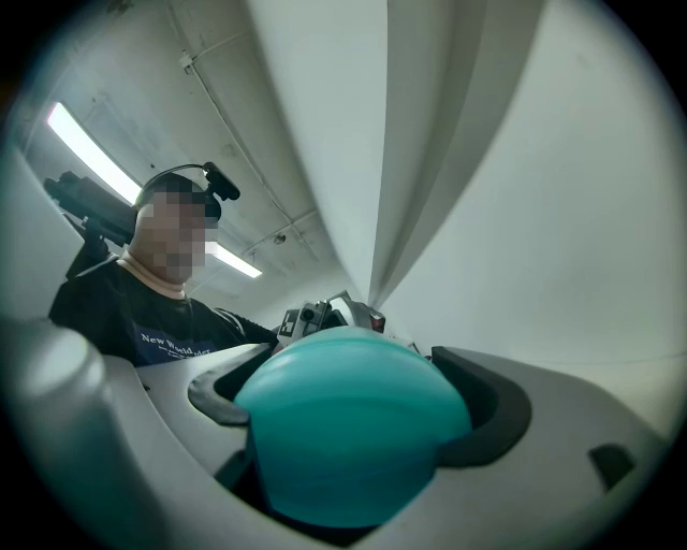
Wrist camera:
the spot at (279, 271) z distance from camera: 12 feet
the spot at (357, 289) to the spot at (237, 247) dist: 7 feet
measured depth of the spot at (346, 258): 7 feet
estimated depth of the spot at (309, 177): 5 feet
the spot at (357, 289) depth estimate: 10 feet
the spot at (309, 177)–the spot at (279, 271) distance: 9 feet
the spot at (237, 247)-the spot at (432, 147) closer to camera: The spot at (432, 147)
